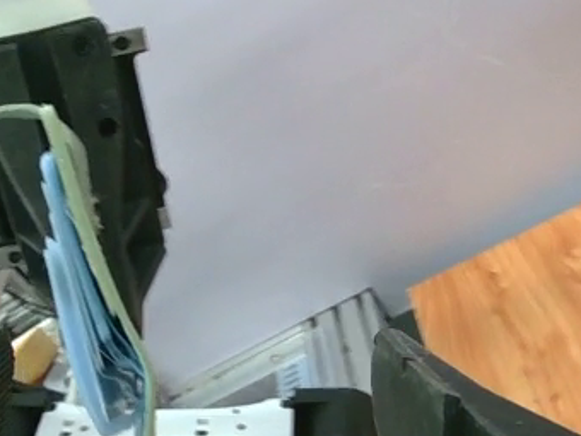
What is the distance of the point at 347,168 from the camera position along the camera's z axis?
2.527 ft

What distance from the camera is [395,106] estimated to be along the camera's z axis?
29.12 inches

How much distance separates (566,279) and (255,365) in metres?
0.35

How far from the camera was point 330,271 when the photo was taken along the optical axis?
0.83 meters

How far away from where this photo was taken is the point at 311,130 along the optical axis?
744 mm

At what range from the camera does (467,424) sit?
9.7 cm

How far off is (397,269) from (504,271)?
0.12 meters

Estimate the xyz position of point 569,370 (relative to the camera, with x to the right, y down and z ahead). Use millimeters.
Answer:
(231, 128, 630)

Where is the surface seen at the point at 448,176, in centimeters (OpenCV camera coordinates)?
(16.2, -4.2, 78.4)

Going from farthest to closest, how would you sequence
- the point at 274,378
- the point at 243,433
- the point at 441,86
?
the point at 274,378 → the point at 441,86 → the point at 243,433

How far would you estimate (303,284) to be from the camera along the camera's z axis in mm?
839

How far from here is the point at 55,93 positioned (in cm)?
27.5

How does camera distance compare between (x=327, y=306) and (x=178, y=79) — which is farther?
(x=327, y=306)

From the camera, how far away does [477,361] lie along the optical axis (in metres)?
0.69

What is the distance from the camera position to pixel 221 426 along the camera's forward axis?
523 mm

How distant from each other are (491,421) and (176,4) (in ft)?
2.05

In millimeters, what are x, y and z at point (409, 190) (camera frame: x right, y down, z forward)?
(122, -28, 788)

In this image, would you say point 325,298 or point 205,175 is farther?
point 325,298

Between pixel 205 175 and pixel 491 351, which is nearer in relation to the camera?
pixel 491 351

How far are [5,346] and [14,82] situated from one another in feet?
0.51

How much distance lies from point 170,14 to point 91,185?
0.44 meters

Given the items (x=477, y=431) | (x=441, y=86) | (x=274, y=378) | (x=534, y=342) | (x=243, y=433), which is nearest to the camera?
(x=477, y=431)

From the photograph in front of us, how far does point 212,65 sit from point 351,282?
0.972 ft
